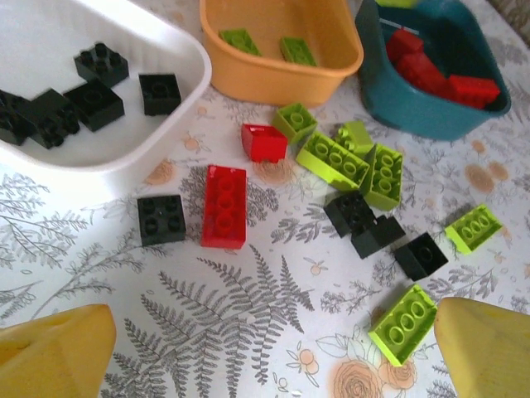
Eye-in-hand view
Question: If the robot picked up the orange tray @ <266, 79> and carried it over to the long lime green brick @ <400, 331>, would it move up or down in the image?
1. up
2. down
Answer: 2

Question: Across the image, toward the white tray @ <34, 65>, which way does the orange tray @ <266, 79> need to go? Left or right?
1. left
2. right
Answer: 1

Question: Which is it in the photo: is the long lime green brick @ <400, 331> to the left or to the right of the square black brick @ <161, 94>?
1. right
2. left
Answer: 1

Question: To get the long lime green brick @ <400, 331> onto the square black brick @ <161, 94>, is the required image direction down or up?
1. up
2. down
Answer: 1

